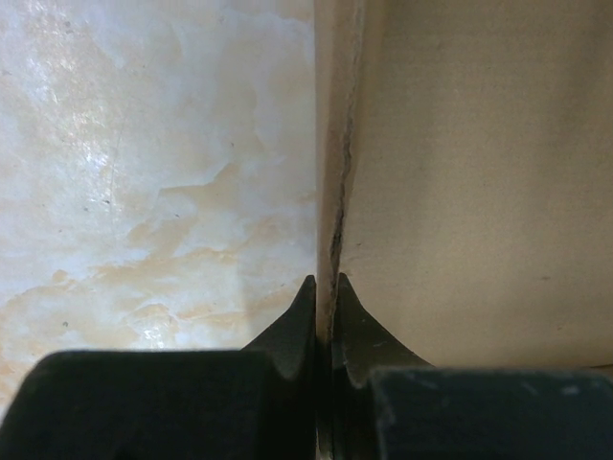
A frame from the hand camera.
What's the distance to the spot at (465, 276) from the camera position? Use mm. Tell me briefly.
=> 171 mm from the camera.
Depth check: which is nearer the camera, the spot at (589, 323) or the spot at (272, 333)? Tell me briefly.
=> It looks like the spot at (272, 333) is nearer.
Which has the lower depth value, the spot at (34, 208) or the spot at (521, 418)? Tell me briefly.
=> The spot at (521, 418) is in front.
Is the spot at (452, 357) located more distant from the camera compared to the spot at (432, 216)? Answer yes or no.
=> Yes
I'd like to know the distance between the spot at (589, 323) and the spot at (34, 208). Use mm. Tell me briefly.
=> Around 241 mm.
